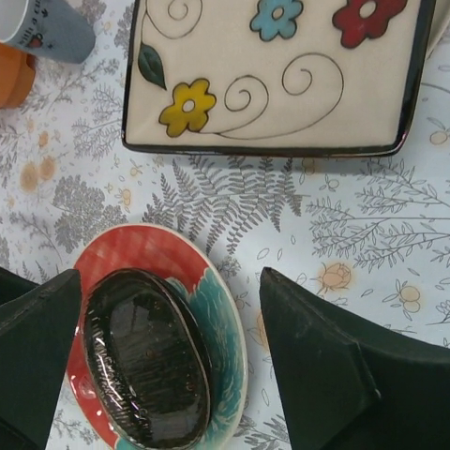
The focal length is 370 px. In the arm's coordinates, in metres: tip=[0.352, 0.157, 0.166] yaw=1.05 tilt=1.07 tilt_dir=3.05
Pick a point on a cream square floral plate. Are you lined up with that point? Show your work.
Cream square floral plate: pixel (258, 77)
Spot straight below the gripper: (297, 264)
Offset right in the picture: about -0.010 m
Offset up in the picture: about 0.128 m
Picture right, in the arm's axes = (cos(yaw), sin(yaw)) = (cos(1.05), sin(1.05)) = (0.498, 0.867)
Picture up, in the arm's axes = (-sin(yaw), cos(yaw)) = (-0.867, 0.498)
Move = offset right * picture right + offset up * picture up = -0.010 * (0.498, 0.867) + 0.128 * (-0.867, 0.498) = (-0.116, 0.055) m
Goal = tip + move = (0.352, 0.157) + (-0.116, 0.055) = (0.236, 0.212) m
Length of the move = sqrt((-0.116)^2 + 0.055^2) = 0.128 m
Lined up (within 0.02 m)? 0.128 >= 0.02, so no
